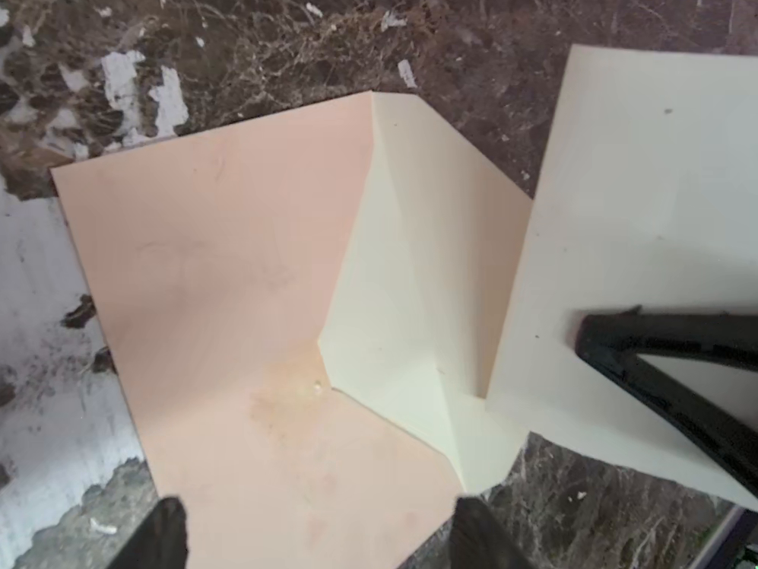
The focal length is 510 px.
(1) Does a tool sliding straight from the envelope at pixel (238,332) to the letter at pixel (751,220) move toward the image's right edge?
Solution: Yes
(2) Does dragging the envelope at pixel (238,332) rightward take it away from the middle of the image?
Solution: No
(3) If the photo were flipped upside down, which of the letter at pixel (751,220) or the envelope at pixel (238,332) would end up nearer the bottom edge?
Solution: The letter
